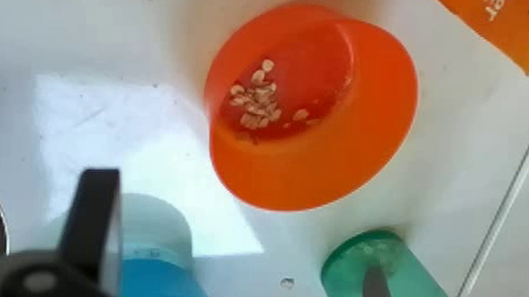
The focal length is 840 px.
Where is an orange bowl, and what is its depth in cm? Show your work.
Position in the image: (339, 165)
Edge pixels: (267, 209), (342, 13)
Span in pixels = sqrt((342 - 267)^2 + (209 - 13)^2) = 210 px
Real span ≈ 11.5 cm
Distance from the camera = focal length * real span / span in pixels = 840 * 11.5 / 210 = 46.0 cm
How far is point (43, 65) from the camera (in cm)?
43.8
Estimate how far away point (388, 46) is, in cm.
43.7
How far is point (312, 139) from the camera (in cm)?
48.2
